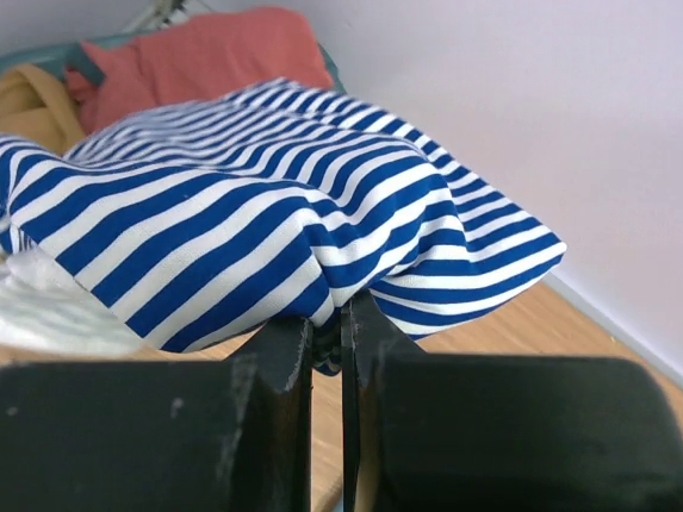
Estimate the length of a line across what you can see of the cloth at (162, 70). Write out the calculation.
True size ≈ 22.9 cm
Edge pixels: (69, 89), (315, 41)
Size in the image = √((315 − 69)² + (89 − 41)²) = 251 px
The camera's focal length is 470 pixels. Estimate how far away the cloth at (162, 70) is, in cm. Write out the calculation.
Depth = focal length × true size ÷ size in the image = 470 × 22.9 ÷ 251 = 42.9 cm
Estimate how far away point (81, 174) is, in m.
0.123
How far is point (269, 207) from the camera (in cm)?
11.7
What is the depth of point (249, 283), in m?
0.109
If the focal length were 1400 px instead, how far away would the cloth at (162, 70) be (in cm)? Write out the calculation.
Depth = focal length × true size ÷ size in the image = 1400 × 22.9 ÷ 251 = 127.7 cm
